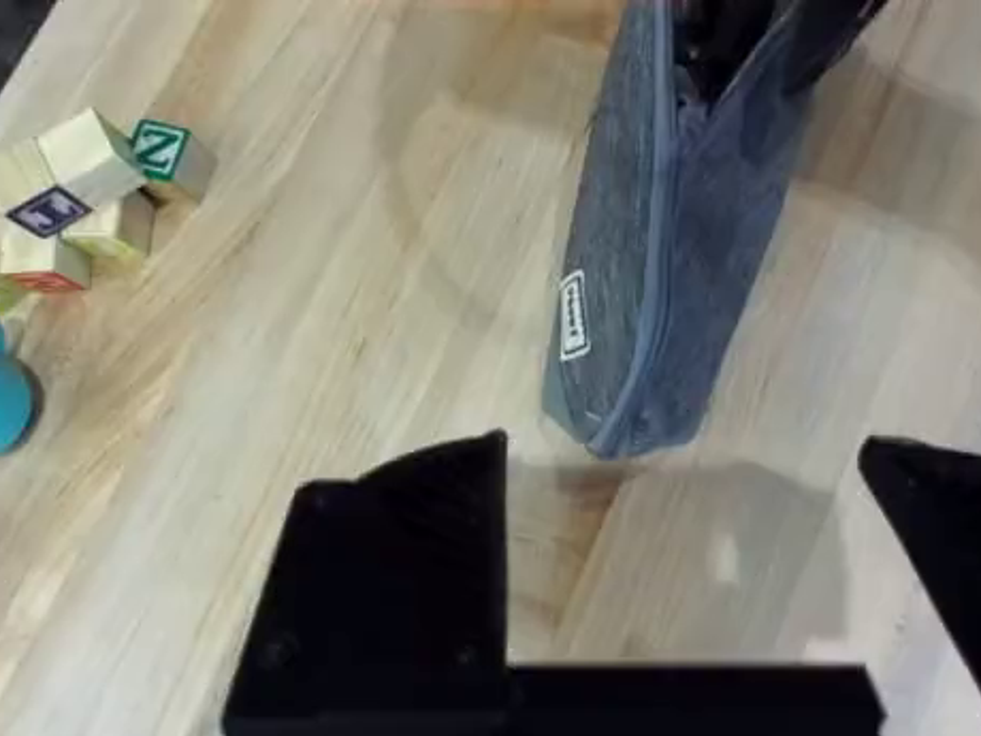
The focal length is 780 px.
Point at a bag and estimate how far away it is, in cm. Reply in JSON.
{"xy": [717, 65], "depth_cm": 31.5}
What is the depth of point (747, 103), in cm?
31.7
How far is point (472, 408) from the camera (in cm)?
38.3
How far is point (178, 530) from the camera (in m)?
0.383
